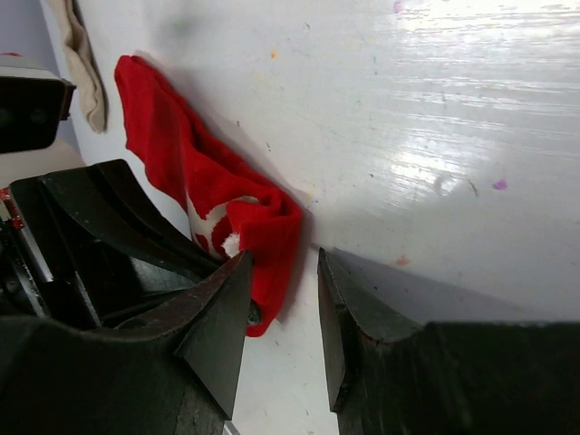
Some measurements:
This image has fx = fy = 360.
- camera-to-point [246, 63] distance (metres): 0.156
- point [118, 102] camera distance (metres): 0.326
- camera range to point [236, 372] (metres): 0.119
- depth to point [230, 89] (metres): 0.172
